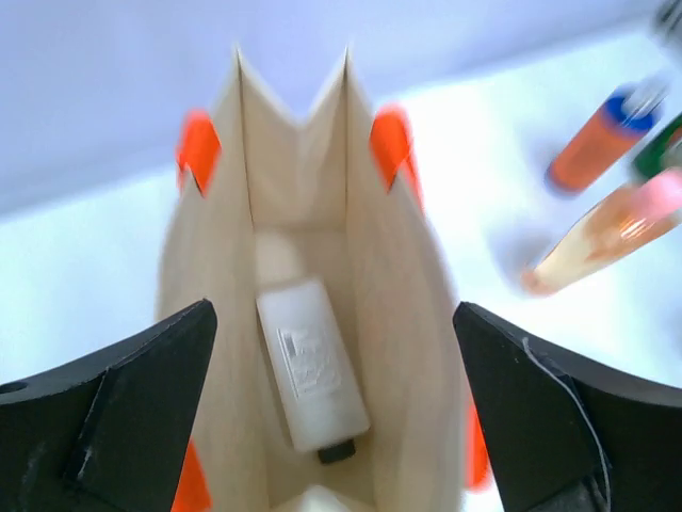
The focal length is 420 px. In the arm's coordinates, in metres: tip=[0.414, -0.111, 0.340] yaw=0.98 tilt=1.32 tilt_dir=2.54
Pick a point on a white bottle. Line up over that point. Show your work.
White bottle: at (323, 404)
Going straight down, the gripper lands at: (324, 408)
Gap right in the picture ≈ -0.001 m
Gap up in the picture ≈ 0.004 m
Picture right, in the arm's axes = (cos(yaw), sin(yaw)) = (cos(0.98), sin(0.98)) = (0.557, 0.830)
Picture up, in the arm's axes = (-sin(yaw), cos(yaw)) = (-0.830, 0.557)
Move = gap right × picture right + gap up × picture up = -0.001 × (0.557, 0.830) + 0.004 × (-0.830, 0.557) = (-0.004, 0.001) m
Target = tip + move = (0.414, -0.111) + (-0.004, 0.001) = (0.410, -0.110) m
Length of the move = √((-0.004)² + 0.001²) = 0.004 m
Lined up before moving (within 0.02 m)? 0.004 < 0.02, so yes
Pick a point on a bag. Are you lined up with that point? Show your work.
Bag: at (294, 202)
Going straight down, the gripper lands at: (324, 408)
Gap right in the picture ≈ -0.036 m
Gap up in the picture ≈ 0.190 m
Picture right, in the arm's axes = (cos(yaw), sin(yaw)) = (cos(0.98), sin(0.98)) = (0.557, 0.830)
Picture up, in the arm's axes = (-sin(yaw), cos(yaw)) = (-0.830, 0.557)
Move = gap right × picture right + gap up × picture up = -0.036 × (0.557, 0.830) + 0.190 × (-0.830, 0.557) = (-0.178, 0.076) m
Target = tip + move = (0.414, -0.111) + (-0.178, 0.076) = (0.236, -0.035) m
Length of the move = √((-0.178)² + 0.076²) = 0.194 m
Lined up (within 0.02 m)? 0.194 ≥ 0.02, so no
